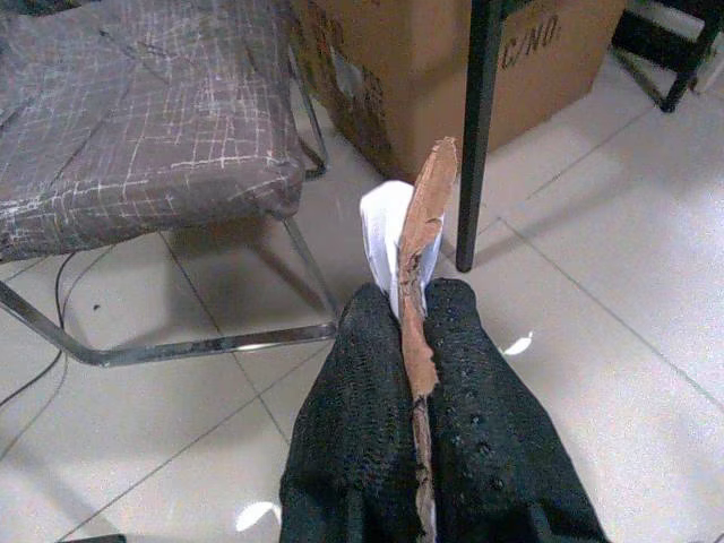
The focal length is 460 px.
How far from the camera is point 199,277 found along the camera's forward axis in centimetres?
87.6

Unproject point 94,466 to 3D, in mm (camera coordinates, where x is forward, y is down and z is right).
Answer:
(731, 308, -435)

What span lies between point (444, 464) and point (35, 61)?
0.725 meters

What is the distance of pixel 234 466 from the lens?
710 mm

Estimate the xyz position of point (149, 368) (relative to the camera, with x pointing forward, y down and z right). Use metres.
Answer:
(0.802, 0.166, -0.379)

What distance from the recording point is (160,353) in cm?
80.7

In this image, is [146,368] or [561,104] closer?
[146,368]

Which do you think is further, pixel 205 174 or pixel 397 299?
pixel 205 174

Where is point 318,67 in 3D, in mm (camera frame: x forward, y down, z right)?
(898, -402, -95)

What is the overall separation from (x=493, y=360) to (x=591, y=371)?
741 mm

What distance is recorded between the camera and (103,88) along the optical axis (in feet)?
1.717

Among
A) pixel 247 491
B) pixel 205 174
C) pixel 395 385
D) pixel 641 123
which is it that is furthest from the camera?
pixel 641 123

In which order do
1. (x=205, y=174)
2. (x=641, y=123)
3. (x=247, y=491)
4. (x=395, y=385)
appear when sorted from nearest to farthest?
(x=395, y=385)
(x=205, y=174)
(x=247, y=491)
(x=641, y=123)

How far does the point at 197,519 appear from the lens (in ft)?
2.232

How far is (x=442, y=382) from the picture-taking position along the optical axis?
0.065 m

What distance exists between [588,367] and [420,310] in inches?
29.06

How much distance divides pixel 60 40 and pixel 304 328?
53.1 cm

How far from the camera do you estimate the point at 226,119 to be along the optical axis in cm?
46.6

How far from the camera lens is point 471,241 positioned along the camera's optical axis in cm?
73.7

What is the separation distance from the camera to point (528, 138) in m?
0.942

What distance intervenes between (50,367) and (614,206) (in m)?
1.067

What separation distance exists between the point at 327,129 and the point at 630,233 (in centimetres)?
63.7
